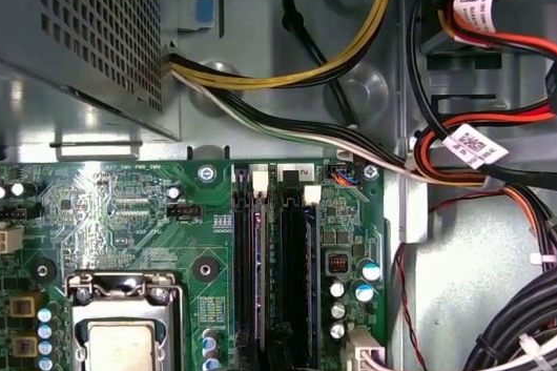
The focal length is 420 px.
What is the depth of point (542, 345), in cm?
13.1
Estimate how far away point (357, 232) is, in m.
0.186
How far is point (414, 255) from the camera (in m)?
0.198
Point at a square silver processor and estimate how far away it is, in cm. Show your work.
Location: (121, 362)
Edges: (86, 356), (155, 356)
Size in pixels = 155 - 86 = 69 px
Actual size: about 3.1 cm
Distance from the camera = focal length * actual size / size in pixels = 420 * 3.1 / 69 = 18.9 cm
